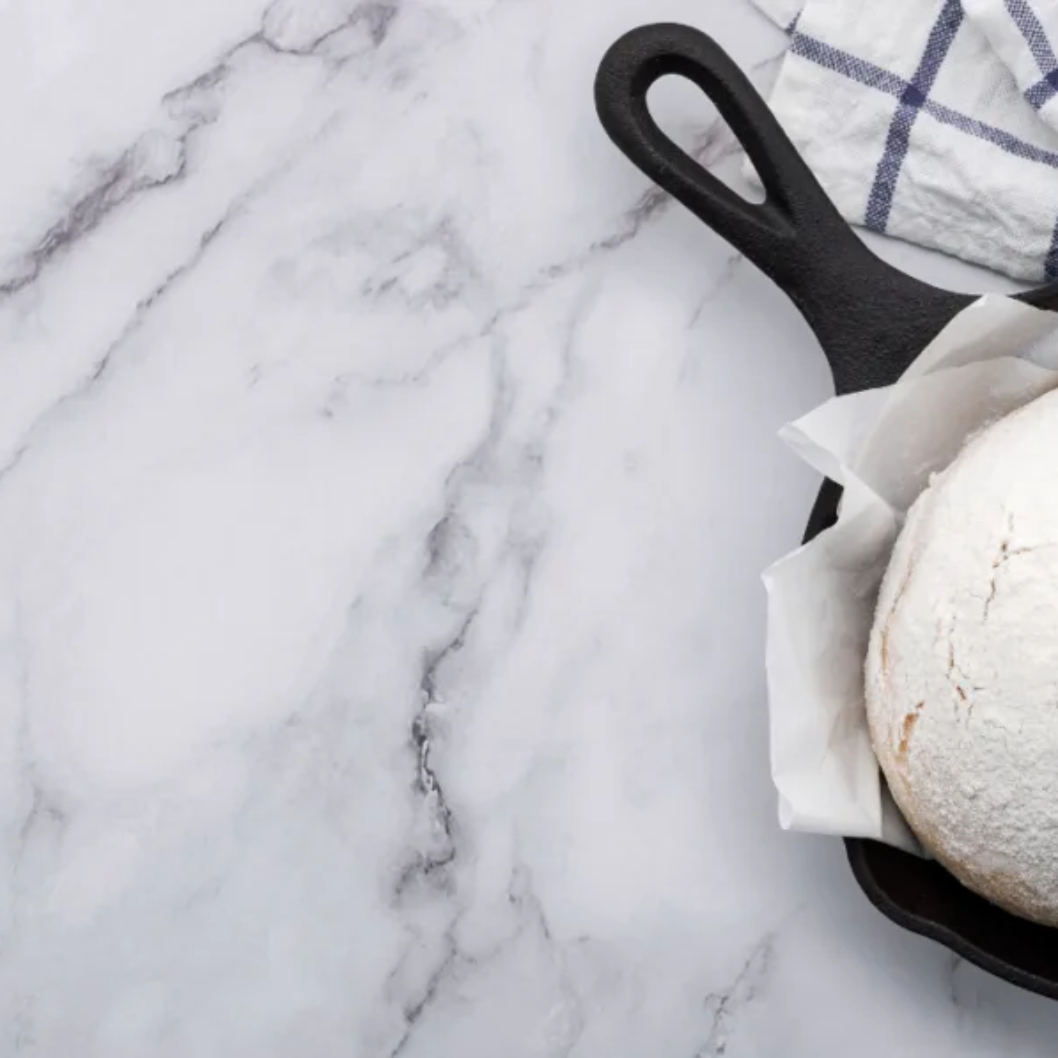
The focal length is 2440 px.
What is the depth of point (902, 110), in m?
0.860
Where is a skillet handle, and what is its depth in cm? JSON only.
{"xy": [780, 224], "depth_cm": 84.3}
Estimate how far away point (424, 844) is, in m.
0.885
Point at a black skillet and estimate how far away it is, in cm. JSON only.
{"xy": [878, 353], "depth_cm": 83.4}
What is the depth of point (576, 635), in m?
0.887
